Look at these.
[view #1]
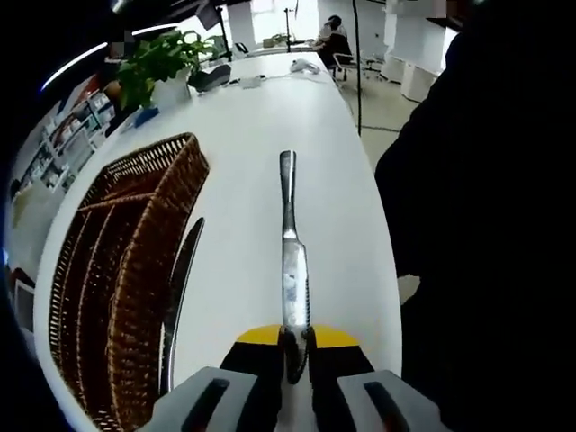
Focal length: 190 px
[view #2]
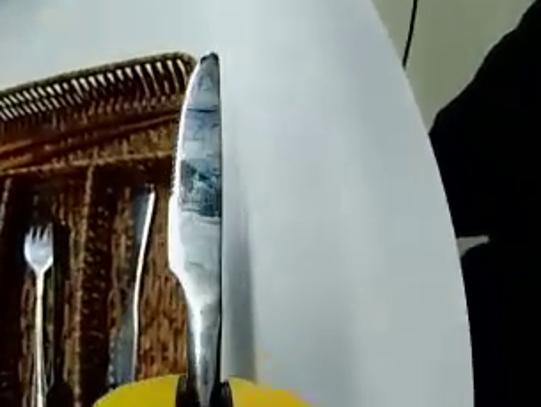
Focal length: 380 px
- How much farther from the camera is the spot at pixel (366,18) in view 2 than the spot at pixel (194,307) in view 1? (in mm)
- 246 mm
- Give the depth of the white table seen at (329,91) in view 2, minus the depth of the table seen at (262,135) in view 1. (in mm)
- 94 mm
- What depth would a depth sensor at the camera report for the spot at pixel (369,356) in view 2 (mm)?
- 251 mm
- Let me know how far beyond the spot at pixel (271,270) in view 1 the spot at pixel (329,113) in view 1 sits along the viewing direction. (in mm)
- 132 mm
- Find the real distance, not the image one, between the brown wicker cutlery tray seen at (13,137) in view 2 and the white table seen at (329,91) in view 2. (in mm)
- 324 mm
